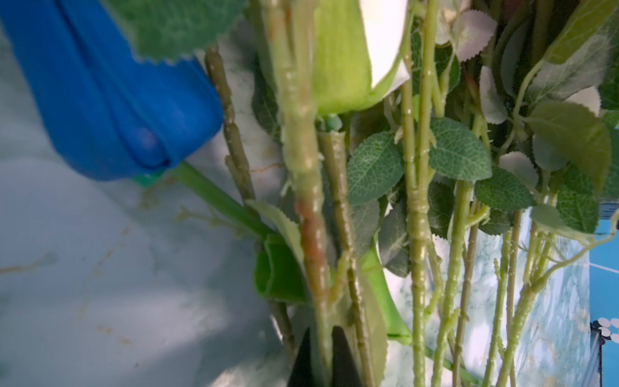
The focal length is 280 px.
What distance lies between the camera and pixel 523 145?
124mm

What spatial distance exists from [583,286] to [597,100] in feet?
1.600

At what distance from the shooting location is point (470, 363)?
20.6 cm

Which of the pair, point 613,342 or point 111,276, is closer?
point 111,276

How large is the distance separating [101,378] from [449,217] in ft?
0.471

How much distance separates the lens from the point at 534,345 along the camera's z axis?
29.7 centimetres

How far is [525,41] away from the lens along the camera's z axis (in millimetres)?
116

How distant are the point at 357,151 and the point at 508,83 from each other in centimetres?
8.6

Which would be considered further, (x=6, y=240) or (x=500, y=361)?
(x=500, y=361)

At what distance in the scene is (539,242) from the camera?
0.480ft

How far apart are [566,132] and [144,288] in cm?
15.8

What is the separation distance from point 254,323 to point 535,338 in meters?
0.347

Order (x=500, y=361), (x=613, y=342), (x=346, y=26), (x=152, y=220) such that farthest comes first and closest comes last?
(x=613, y=342), (x=500, y=361), (x=152, y=220), (x=346, y=26)

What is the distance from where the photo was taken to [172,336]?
8.4cm

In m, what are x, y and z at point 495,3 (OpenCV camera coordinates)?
(0.081, -0.077, 0.114)

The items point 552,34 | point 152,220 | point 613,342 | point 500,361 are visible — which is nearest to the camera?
point 152,220

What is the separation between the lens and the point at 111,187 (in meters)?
0.074

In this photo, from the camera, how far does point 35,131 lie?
6.5 cm

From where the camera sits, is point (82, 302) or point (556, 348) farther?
point (556, 348)

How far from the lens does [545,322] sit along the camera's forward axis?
1.045 feet

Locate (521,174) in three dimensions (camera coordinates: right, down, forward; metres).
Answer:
(0.094, -0.008, 0.119)

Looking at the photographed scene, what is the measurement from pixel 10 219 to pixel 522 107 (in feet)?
0.588

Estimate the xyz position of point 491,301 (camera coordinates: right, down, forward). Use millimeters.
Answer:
(152, 84, 226)
